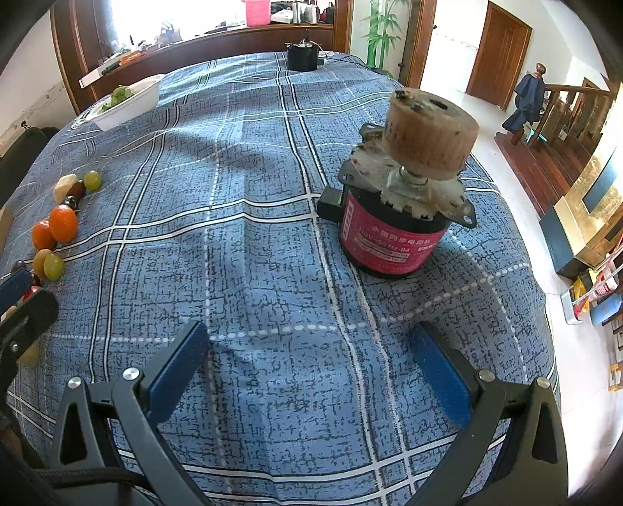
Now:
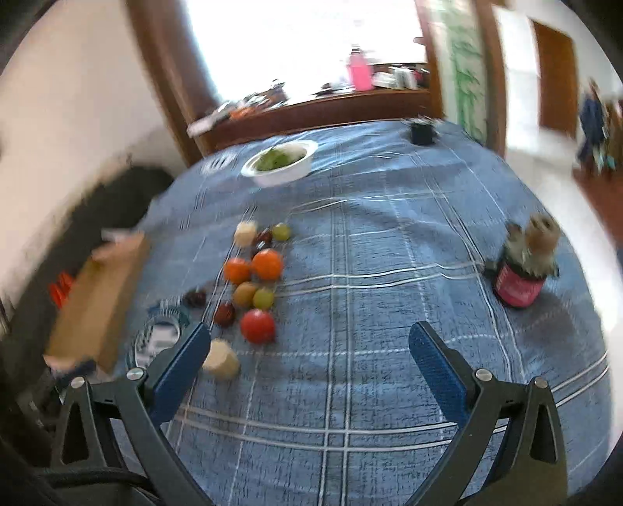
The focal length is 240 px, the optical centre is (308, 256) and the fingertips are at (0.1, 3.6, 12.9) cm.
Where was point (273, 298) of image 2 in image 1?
[63, 264]
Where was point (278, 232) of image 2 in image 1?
[89, 180]
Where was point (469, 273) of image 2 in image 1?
[298, 213]
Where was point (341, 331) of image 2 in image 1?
[104, 305]
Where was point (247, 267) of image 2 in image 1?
[46, 227]
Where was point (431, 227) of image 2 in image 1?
[255, 148]
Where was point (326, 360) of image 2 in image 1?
[89, 346]
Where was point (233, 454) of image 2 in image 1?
out of view
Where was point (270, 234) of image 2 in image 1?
[82, 184]
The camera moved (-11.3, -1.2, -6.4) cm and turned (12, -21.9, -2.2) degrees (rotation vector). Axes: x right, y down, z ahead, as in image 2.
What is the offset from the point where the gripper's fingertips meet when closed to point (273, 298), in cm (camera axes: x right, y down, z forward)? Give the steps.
In image 1: (63, 264)
Lens distortion: too large to triangulate
Depth by eye: about 24.7 cm
Right of the camera = (x - centre x) * depth / focal length = (273 - 308) * 24.7 / 240 = -3.6 cm
Down from the camera = (y - centre y) * depth / focal length = (298 - 256) * 24.7 / 240 = 4.3 cm
From the fingertips = (right, down, depth) - fingertips = (-3.6, 4.3, 24.7) - (0.1, 3.6, 12.9) = (-3.7, 0.7, 11.8) cm
Between the fingers? no
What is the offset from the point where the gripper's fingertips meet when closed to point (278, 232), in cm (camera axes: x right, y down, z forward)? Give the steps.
In image 1: (89, 180)
Lens distortion: too large to triangulate
Depth by eye: about 32.0 cm
Right of the camera = (x - centre x) * depth / focal length = (278 - 308) * 32.0 / 240 = -4.0 cm
Down from the camera = (y - centre y) * depth / focal length = (232 - 256) * 32.0 / 240 = -3.2 cm
From the fingertips = (right, down, depth) - fingertips = (-4.0, -3.2, 32.0) - (0.1, 3.6, 12.9) = (-4.1, -6.8, 19.1) cm
Between the fingers? no
